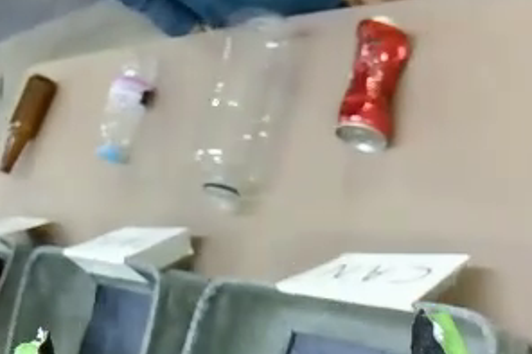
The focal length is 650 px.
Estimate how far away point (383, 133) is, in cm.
60.4
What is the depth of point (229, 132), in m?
0.790
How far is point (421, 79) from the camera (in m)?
0.624
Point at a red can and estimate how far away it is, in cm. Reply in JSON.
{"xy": [365, 123], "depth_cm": 59.8}
